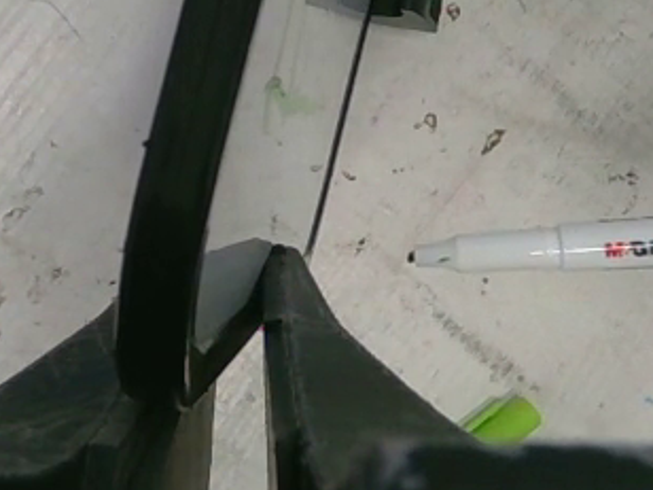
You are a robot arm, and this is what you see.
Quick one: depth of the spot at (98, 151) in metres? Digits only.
0.266
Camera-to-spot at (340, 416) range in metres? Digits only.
0.082
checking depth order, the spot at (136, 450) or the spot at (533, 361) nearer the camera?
spot at (136, 450)
